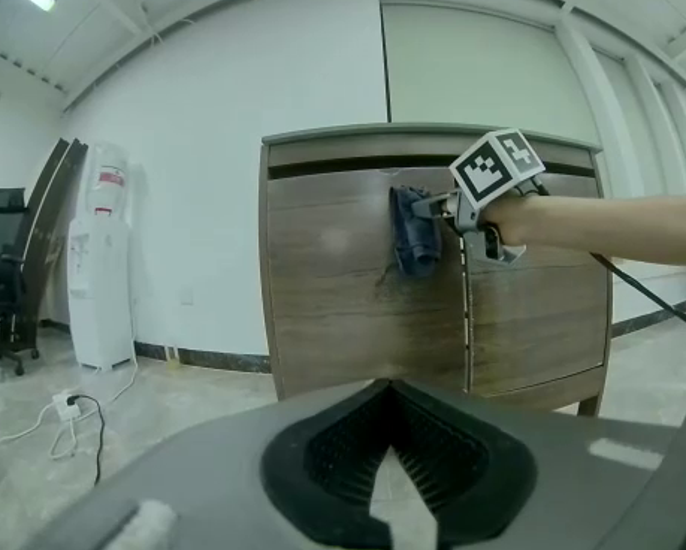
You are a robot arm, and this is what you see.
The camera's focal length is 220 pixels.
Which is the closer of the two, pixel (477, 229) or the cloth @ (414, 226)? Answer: Pixel (477, 229)
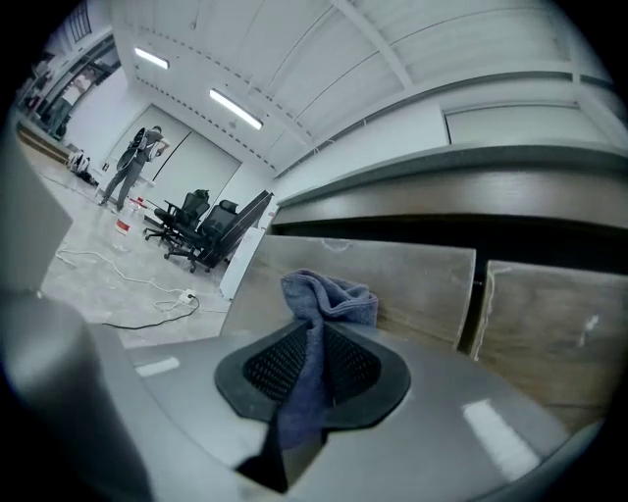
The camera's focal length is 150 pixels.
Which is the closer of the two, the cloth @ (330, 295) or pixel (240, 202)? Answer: The cloth @ (330, 295)
